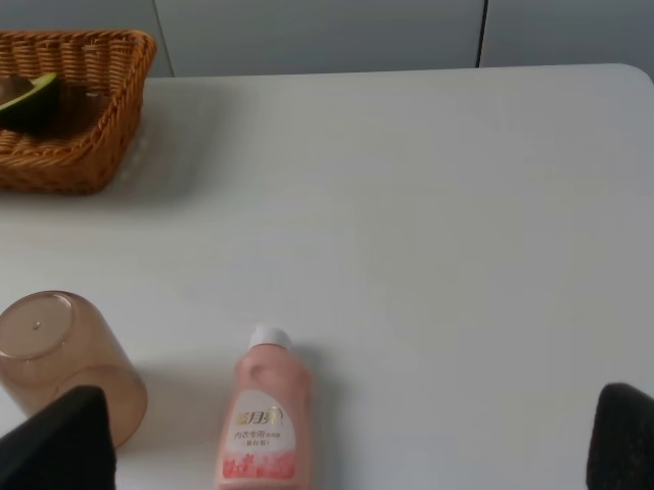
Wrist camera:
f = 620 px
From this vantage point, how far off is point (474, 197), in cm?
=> 53.8 cm
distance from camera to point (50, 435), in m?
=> 0.103 m
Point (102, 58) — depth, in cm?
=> 61.9 cm
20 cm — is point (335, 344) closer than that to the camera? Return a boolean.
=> false
